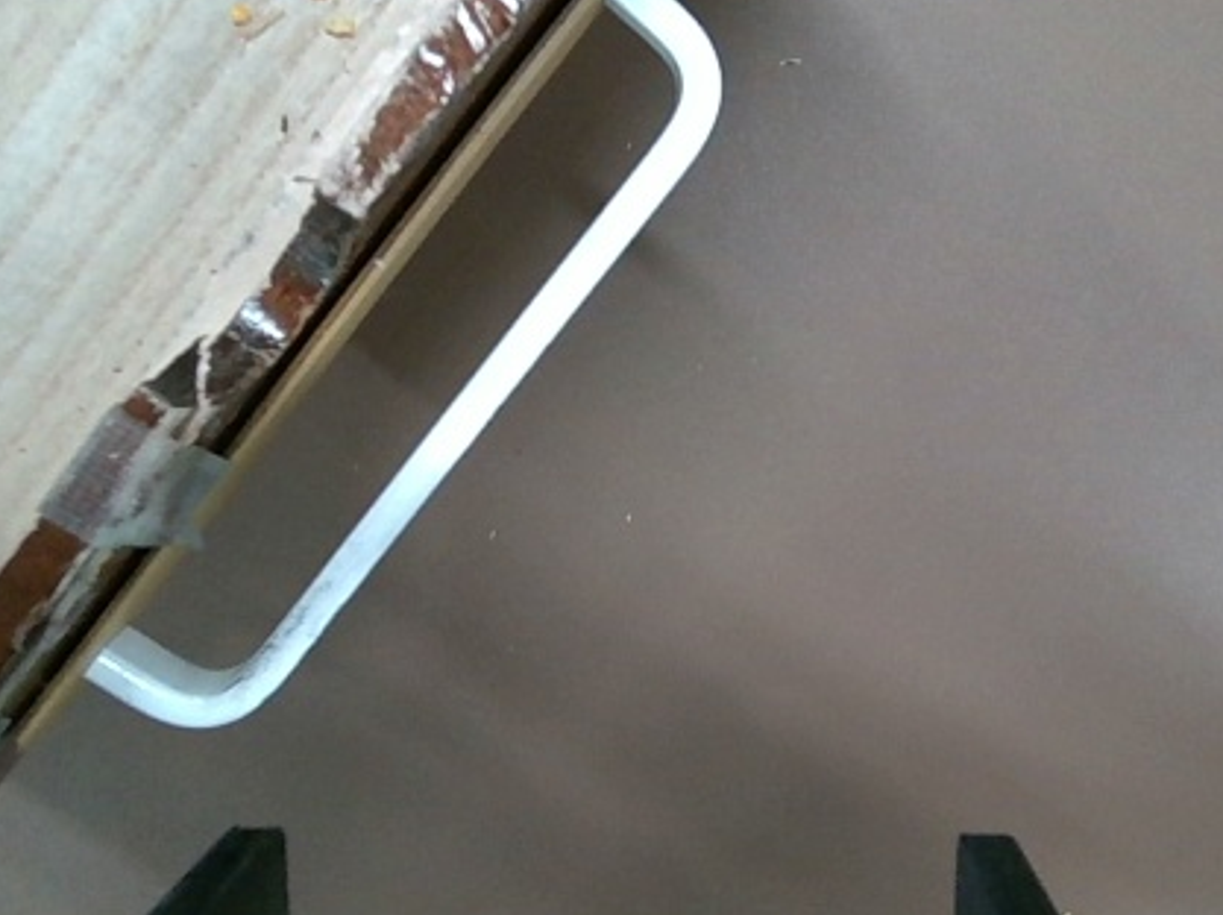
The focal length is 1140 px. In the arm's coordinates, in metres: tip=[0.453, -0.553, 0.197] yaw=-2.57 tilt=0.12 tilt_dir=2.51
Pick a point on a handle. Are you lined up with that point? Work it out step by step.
Handle: pixel (189, 696)
Spot straight below the gripper: (634, 503)
Offset right in the picture ~ -0.083 m
Offset up in the picture ~ 0.004 m
Picture right, in the arm's axes = (cos(yaw), sin(yaw)) = (cos(-2.57), sin(-2.57)) = (-0.841, -0.541)
Picture up, in the arm's axes = (-sin(yaw), cos(yaw)) = (0.541, -0.841)
Move = offset right * picture right + offset up * picture up = -0.083 * (-0.841, -0.541) + 0.004 * (0.541, -0.841) = (0.072, 0.042) m
New position = tip + move = (0.453, -0.553) + (0.072, 0.042) = (0.525, -0.511) m
Distance to move = sqrt(0.072**2 + 0.042**2) = 0.083 m
Lined up (within 0.02 m)? 0.083 >= 0.02, so no
